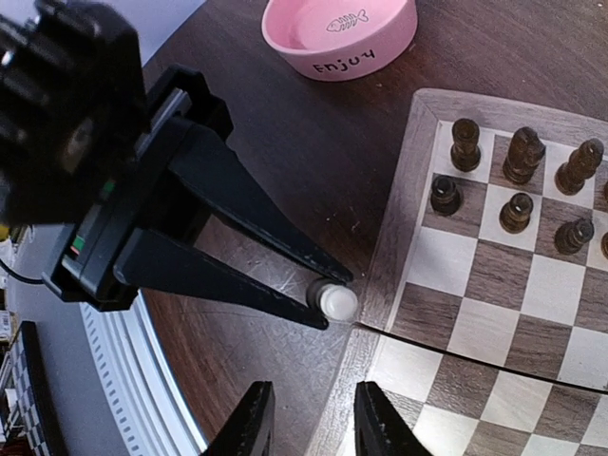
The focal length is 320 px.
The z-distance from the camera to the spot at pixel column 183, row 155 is 100 millimeters.
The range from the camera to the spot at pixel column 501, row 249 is 140 millimeters.
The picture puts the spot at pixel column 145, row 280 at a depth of 93 millimeters.
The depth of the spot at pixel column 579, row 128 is 130 millimeters.
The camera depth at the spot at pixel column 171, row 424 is 234 millimeters.
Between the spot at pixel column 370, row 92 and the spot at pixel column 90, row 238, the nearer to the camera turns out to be the spot at pixel column 90, row 238.
